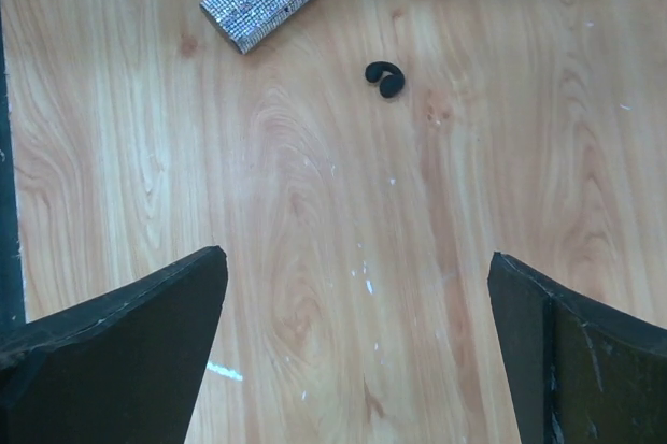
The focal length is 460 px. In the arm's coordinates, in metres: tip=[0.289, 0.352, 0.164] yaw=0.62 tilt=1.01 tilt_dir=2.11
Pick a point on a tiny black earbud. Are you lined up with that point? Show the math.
Tiny black earbud: pixel (393, 83)
Going straight down, the gripper lands at: (340, 264)
Error right in the image ~ 0.033 m
Error up in the image ~ 0.117 m
Image right, in the arm's axes = (cos(yaw), sin(yaw)) = (cos(0.62), sin(0.62)) = (0.814, 0.581)
Image up, in the arm's axes = (-sin(yaw), cos(yaw)) = (-0.581, 0.814)
Move = error right * image right + error up * image up = 0.033 * (0.814, 0.581) + 0.117 * (-0.581, 0.814) = (-0.041, 0.114) m
Goal = tip + move = (0.289, 0.352) + (-0.041, 0.114) = (0.248, 0.466) m
Length of the move = sqrt((-0.041)**2 + 0.114**2) = 0.121 m
Lined up (within 0.02 m)? 0.121 >= 0.02, so no
